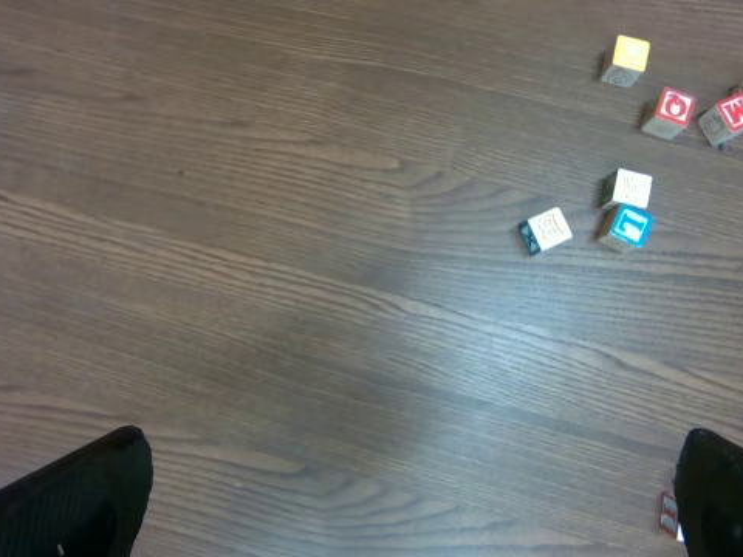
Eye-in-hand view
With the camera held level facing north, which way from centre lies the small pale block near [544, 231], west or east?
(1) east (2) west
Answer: 1
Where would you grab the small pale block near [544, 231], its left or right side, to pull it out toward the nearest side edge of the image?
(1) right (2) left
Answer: 1
